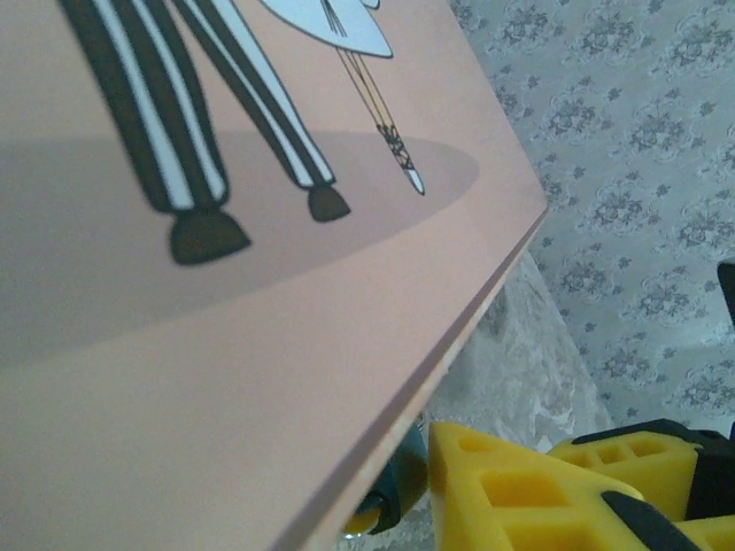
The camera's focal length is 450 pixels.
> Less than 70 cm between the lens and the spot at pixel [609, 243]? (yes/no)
yes
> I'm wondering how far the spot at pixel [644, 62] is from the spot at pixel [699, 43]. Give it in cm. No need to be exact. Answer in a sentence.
As the crow flies, the spot at pixel [699, 43] to the spot at pixel [644, 62] is 5 cm.
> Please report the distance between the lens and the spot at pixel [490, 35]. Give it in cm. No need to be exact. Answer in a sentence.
From the viewpoint of this photo, the spot at pixel [490, 35] is 52 cm away.
